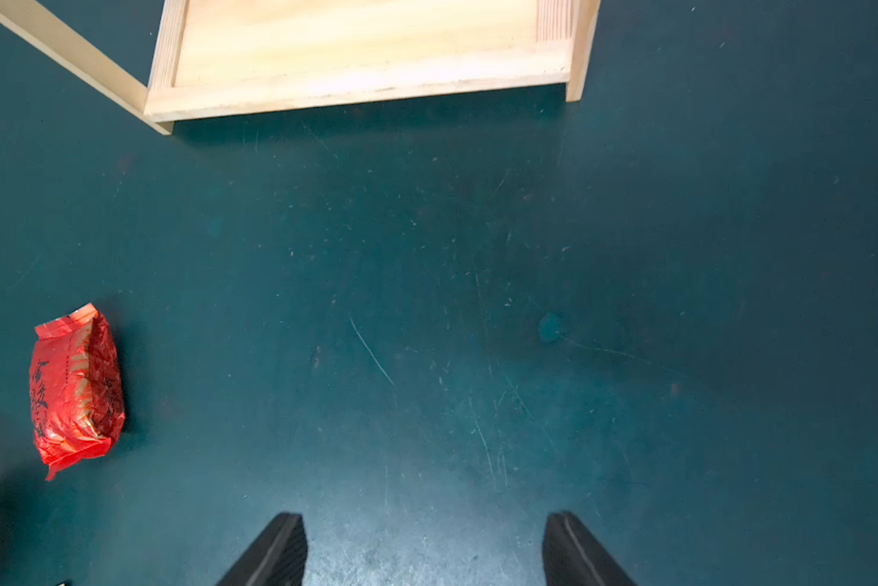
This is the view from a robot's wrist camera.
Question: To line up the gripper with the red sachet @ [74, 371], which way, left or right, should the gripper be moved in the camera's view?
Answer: left

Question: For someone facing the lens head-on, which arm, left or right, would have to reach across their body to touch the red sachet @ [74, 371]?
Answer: left

